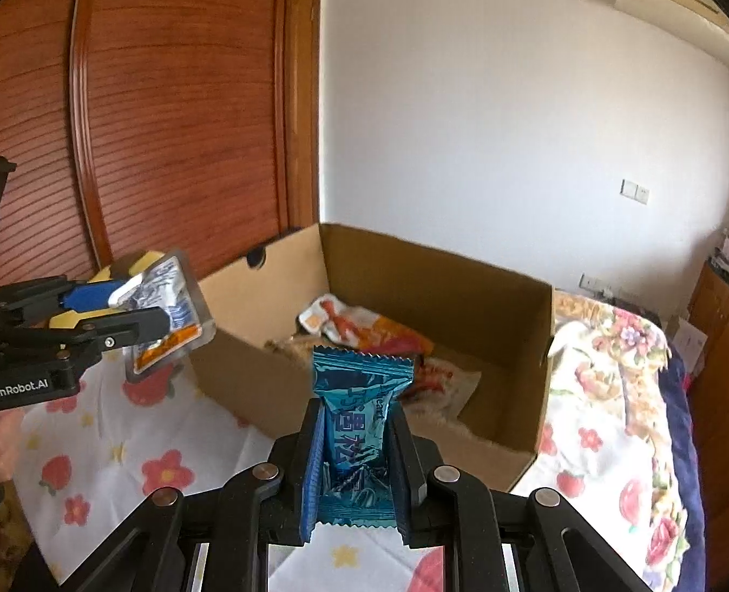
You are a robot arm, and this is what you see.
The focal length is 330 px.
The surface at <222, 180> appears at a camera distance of 35.7 inches.
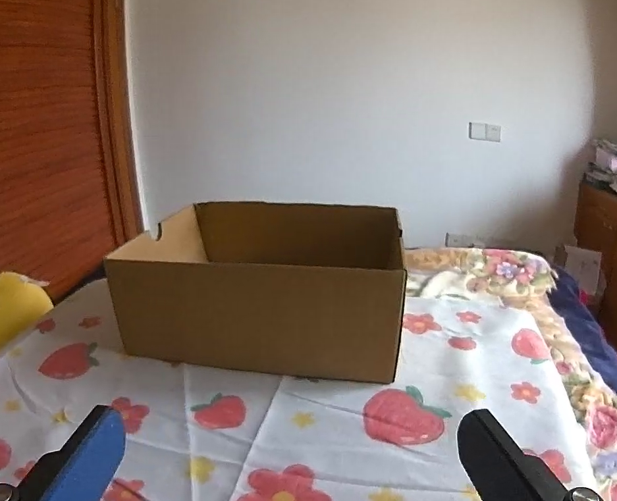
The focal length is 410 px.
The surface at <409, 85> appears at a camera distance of 73.3 inches.
